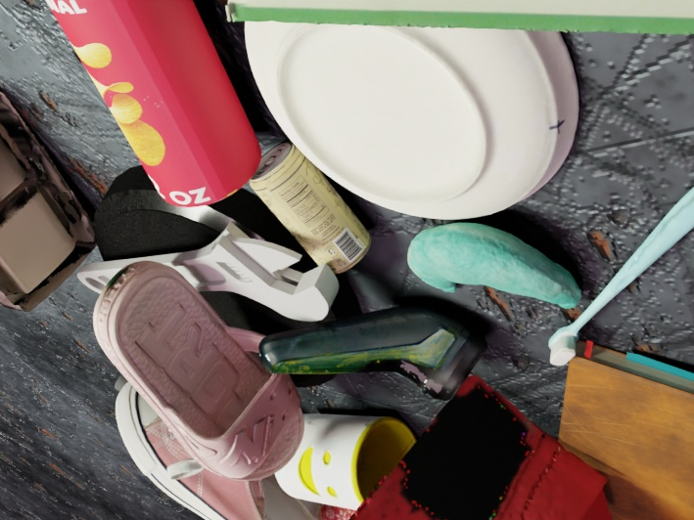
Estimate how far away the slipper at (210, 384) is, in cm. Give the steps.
Opposite edges: (103, 290), (287, 462)
Real size parallel to the image plane: about 18.3 cm
Size in pixels = sqrt((287 - 103)^2 + (462 - 290)^2) = 252 px
Focal length: about 900 px
Depth = focal length * real size / size in pixels = 900 * 18.3 / 252 = 65.4 cm
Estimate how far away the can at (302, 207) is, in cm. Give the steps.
Opposite edges: (262, 153), (358, 262)
Real size parallel to the image plane: about 8.9 cm
Size in pixels = sqrt((358 - 262)^2 + (262 - 153)^2) = 145 px
Depth = focal length * real size / size in pixels = 900 * 8.9 / 145 = 55.2 cm
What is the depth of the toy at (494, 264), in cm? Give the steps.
Opposite edges: (407, 255), (574, 278)
Real size parallel to the image plane: about 9.9 cm
Size in pixels = sqrt((574 - 407)^2 + (278 - 255)^2) = 169 px
Depth = focal length * real size / size in pixels = 900 * 9.9 / 169 = 52.7 cm
